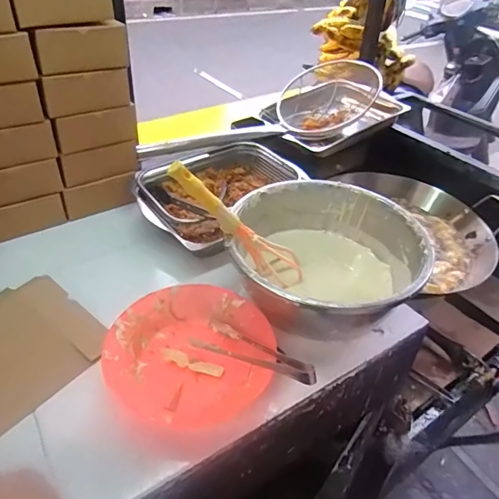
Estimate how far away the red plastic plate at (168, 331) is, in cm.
57.6
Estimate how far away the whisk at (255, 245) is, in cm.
62.2
